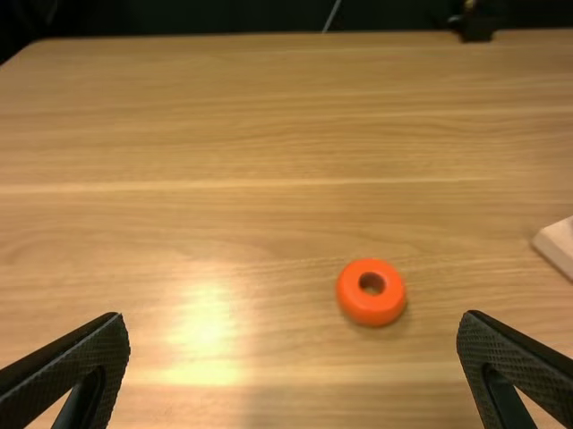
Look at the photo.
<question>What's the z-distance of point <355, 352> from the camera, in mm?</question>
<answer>204 millimeters</answer>
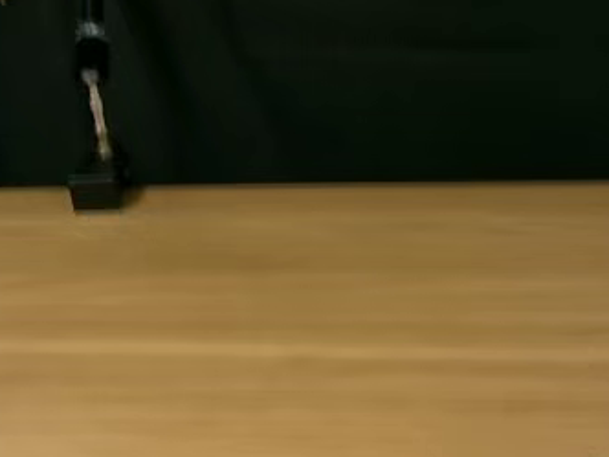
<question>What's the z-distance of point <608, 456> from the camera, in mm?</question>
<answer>389 millimeters</answer>
